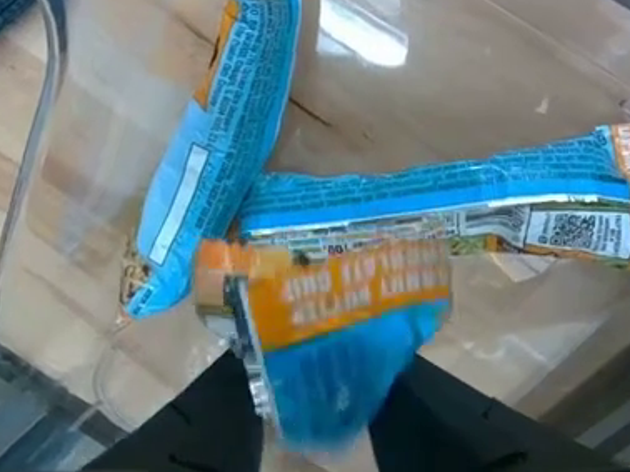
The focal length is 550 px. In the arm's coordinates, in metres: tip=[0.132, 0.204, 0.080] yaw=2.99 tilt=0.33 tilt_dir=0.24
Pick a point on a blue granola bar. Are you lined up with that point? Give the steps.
Blue granola bar: pixel (329, 331)
Spot straight below the gripper: (369, 241)
Offset right in the image ≈ 0.004 m
Offset up in the image ≈ 0.020 m, after correcting for the viewing angle (in raw pixels, the point is below the landing spot)
Image right, in the arm's axes = (cos(yaw), sin(yaw)) = (cos(2.99), sin(2.99)) = (-0.989, 0.151)
Image up, in the arm's axes = (-sin(yaw), cos(yaw)) = (-0.151, -0.989)
Move = offset right × image right + offset up × image up = 0.004 × (-0.989, 0.151) + 0.020 × (-0.151, -0.989) = (-0.007, -0.019) m
Target = tip + move = (0.132, 0.204) + (-0.007, -0.019) = (0.125, 0.185) m
Distance to move = √((-0.007)² + (-0.019)²) = 0.02025 m
Lined up (within 0.02 m)? 0.02025 ≥ 0.02, so no
